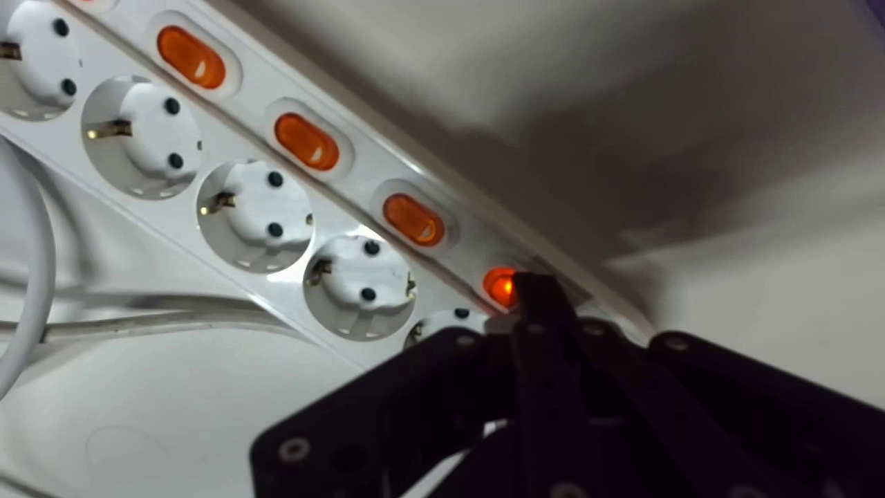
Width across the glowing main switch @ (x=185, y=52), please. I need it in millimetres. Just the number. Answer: 11
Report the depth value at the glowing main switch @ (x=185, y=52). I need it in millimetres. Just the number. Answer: 150
